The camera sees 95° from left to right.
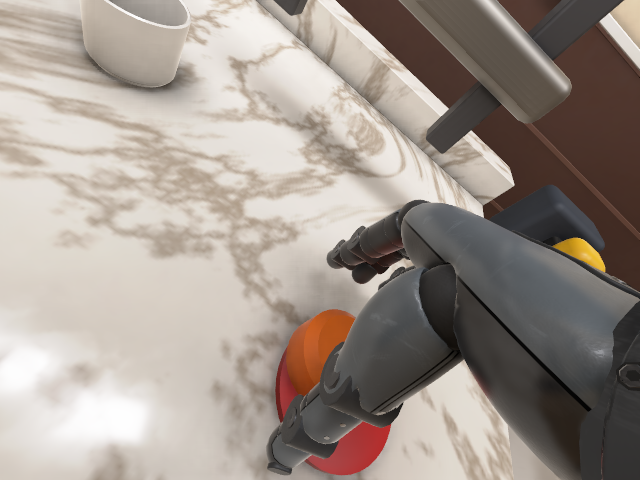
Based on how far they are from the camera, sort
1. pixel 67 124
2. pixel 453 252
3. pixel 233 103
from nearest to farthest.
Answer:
pixel 453 252 → pixel 67 124 → pixel 233 103

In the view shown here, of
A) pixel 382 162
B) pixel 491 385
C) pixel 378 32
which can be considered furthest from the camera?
pixel 378 32

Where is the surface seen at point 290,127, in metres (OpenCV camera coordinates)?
(-0.033, -0.126, 0.327)

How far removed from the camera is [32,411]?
12.0 centimetres

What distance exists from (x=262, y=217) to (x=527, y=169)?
0.69 meters

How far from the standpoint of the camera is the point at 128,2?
0.24 meters

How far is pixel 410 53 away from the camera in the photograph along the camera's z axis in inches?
23.61

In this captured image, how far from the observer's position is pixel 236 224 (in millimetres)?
222

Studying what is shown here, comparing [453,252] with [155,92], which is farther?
[155,92]

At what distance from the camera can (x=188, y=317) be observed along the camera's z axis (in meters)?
0.17

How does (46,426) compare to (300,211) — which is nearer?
(46,426)

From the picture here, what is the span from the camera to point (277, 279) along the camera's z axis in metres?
0.22

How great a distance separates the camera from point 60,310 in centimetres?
14.1

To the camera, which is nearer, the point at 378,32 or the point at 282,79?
the point at 282,79

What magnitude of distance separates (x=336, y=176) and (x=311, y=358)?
0.21 m

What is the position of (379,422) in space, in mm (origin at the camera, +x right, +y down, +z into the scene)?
(20, 63, 100)

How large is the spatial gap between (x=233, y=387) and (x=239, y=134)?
21.5cm

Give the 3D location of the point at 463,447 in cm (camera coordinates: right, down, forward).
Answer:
(11.4, 16.4, 23.1)

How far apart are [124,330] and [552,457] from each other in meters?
0.17

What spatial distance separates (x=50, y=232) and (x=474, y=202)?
56.1cm

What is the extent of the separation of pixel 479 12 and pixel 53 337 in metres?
0.31

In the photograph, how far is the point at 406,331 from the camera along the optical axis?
82 millimetres

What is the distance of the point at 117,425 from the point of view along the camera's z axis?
0.13 metres
